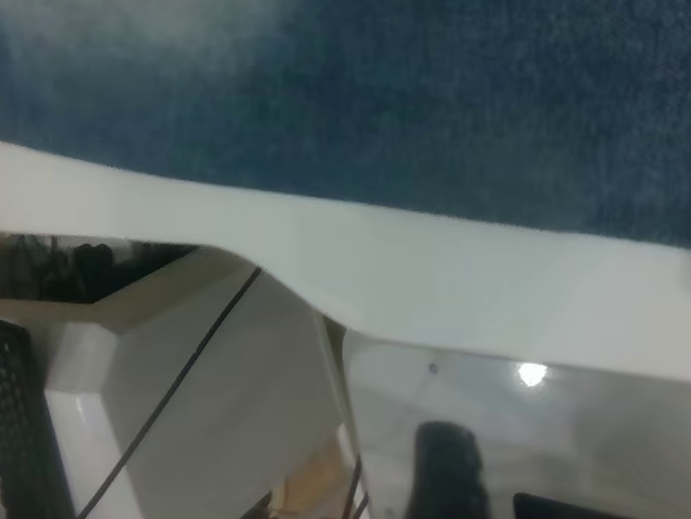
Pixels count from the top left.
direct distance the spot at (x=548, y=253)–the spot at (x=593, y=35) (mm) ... 55
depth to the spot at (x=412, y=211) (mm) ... 238
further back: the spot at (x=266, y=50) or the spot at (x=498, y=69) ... spot at (x=266, y=50)
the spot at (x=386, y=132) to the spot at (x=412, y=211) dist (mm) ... 23
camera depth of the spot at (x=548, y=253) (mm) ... 221
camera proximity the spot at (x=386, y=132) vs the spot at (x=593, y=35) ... spot at (x=593, y=35)
